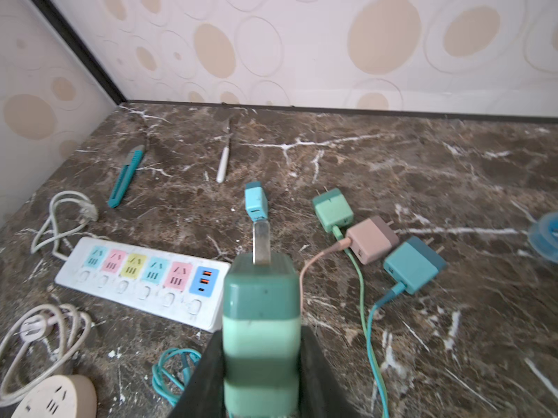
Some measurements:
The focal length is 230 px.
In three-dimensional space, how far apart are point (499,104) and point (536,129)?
roughly 6.4 centimeters
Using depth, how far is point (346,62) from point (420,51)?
roughly 11.0 centimeters
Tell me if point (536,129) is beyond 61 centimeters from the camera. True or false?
false
